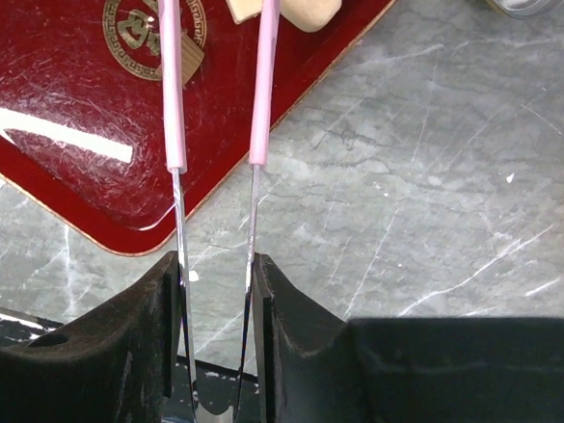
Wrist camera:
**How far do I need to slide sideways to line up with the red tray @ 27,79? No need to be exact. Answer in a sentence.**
Seen from the wrist camera, the red tray @ 27,79 is offset from the fingertips by 11 cm left.

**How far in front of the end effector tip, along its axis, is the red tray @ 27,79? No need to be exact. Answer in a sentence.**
Along the tool axis, the red tray @ 27,79 sits beyond the tool tip by 12 cm.

